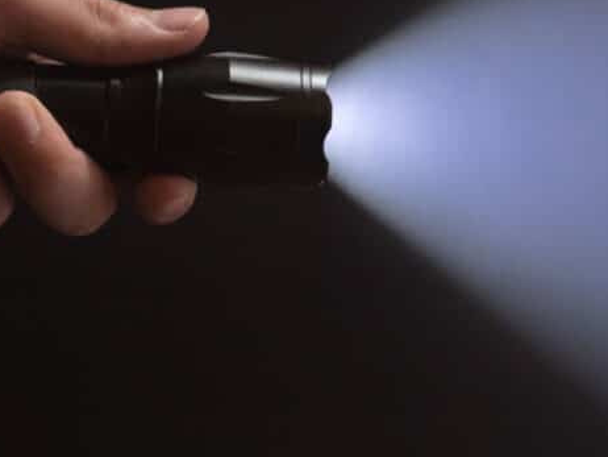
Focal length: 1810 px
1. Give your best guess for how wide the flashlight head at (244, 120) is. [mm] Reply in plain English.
Just about 32 mm.
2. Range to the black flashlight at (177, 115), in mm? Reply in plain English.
Close to 461 mm.
